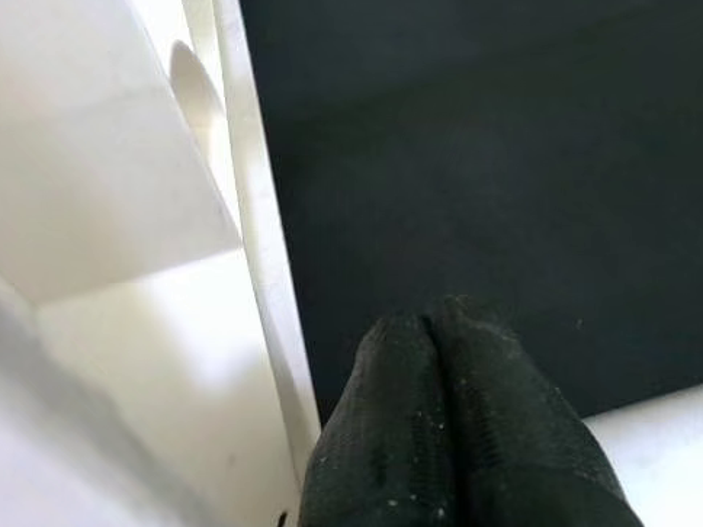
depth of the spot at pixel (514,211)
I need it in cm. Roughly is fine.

23

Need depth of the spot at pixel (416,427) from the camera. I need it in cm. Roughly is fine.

7

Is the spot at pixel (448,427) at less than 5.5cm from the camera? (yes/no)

No

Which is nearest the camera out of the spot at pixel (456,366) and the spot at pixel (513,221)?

spot at pixel (456,366)

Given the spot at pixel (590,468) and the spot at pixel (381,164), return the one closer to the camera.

spot at pixel (590,468)

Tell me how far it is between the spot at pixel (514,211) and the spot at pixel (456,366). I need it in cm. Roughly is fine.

17

